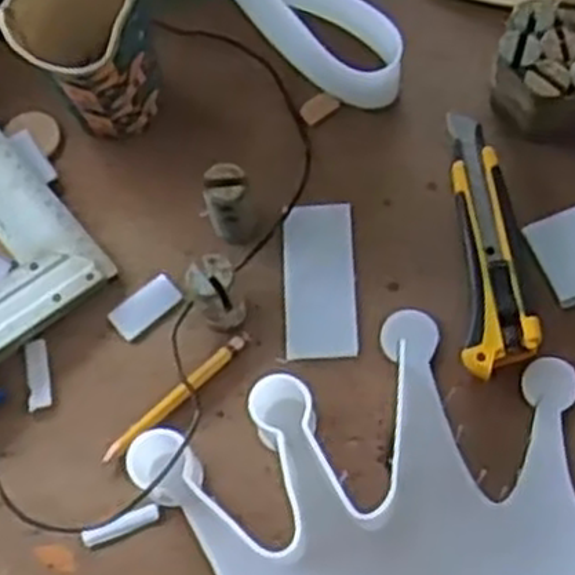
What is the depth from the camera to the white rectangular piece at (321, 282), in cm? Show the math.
Opposite edges: (315, 204), (323, 359)
True span across the view ≈ 8.7 cm
Span in pixels = √((323 - 315)² + (359 - 204)²) = 155 px
Focal length ≈ 990 px
Depth = focal length · true span / span in pixels = 990 · 8.7 / 155 = 55.6 cm
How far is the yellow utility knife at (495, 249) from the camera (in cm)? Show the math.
Opposite edges: (469, 116), (485, 380)
True span across the view ≈ 14.9 cm
Span in pixels = √((485 - 469)² + (380 - 116)²) = 264 px
Depth = focal length · true span / span in pixels = 990 · 14.9 / 264 = 55.9 cm
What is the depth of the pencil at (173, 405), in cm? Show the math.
Opposite edges: (102, 461), (246, 337)
True span across the view ≈ 10.0 cm
Span in pixels = √((246 - 102)² + (461 - 337)²) = 190 px
Depth = focal length · true span / span in pixels = 990 · 10.0 / 190 = 52.1 cm
